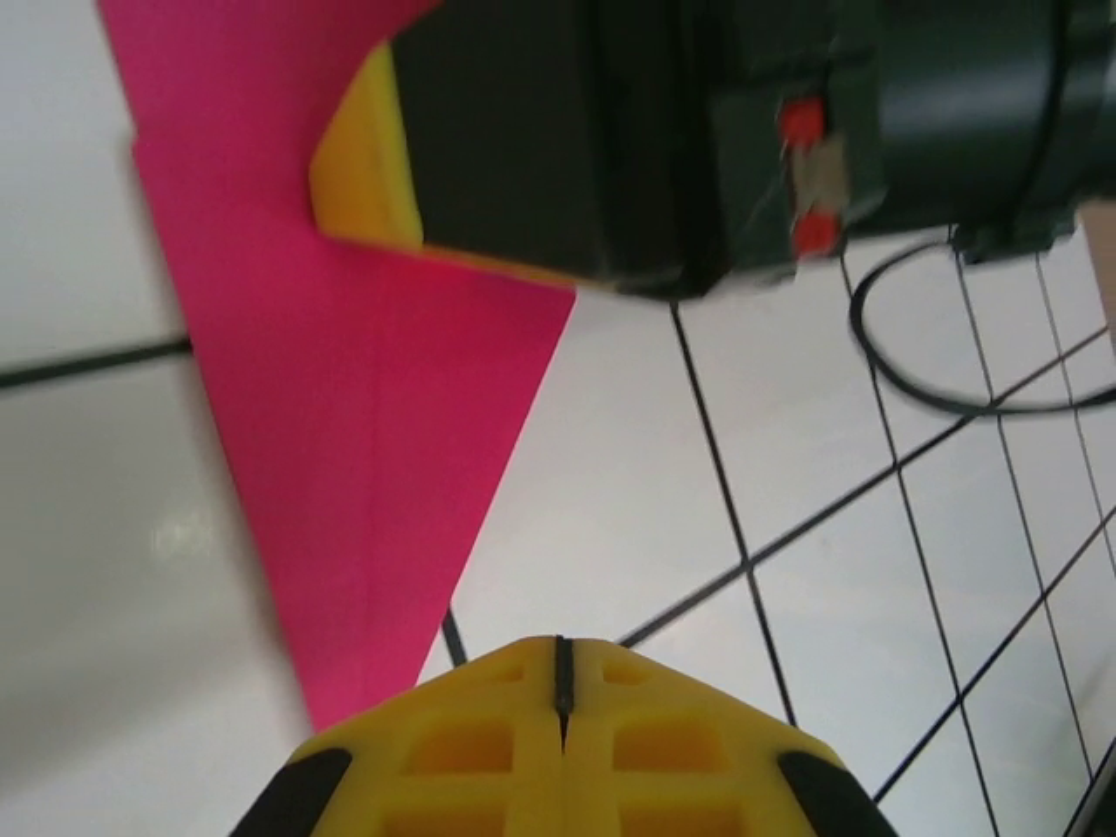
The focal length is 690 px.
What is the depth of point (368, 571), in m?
0.145
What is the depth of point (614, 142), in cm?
11.6
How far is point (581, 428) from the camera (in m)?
0.184
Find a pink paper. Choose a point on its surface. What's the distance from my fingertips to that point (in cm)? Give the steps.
Where the fingertips would meet: pixel (565, 673), depth ≈ 9.4 cm
Pink paper: pixel (374, 379), depth ≈ 15.2 cm
Ahead = object depth − fingertip depth = 15.2 − 9.4 = 5.8 cm
Right of the fingertips ≈ -4.1 cm
Down from the fingertips ≈ -4.4 cm
Distance = √(ahead² + right² + down²) = √(5.8² + (-4.1)² + (-4.4)²) = 8.4 cm
